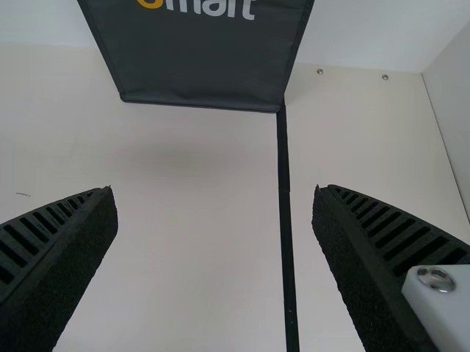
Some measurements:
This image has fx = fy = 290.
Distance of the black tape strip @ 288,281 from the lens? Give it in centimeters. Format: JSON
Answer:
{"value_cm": 41.6}
